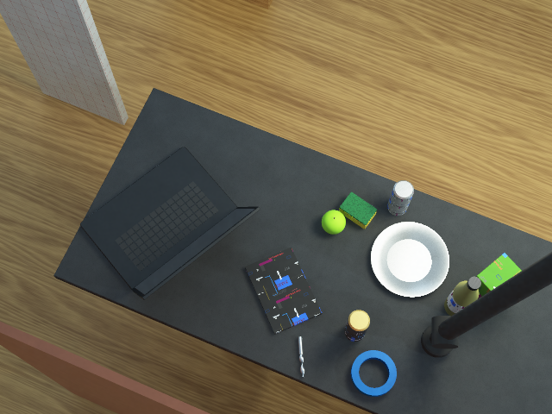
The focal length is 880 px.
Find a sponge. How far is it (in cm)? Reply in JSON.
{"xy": [358, 210], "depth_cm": 232.7}
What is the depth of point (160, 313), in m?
2.27
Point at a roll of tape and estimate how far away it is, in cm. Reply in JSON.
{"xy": [385, 361], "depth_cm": 220.3}
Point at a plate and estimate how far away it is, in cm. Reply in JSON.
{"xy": [410, 259], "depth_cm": 231.6}
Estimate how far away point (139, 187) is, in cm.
237.7
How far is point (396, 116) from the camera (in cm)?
329.9
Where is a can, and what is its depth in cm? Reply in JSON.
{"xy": [400, 197], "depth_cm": 223.9}
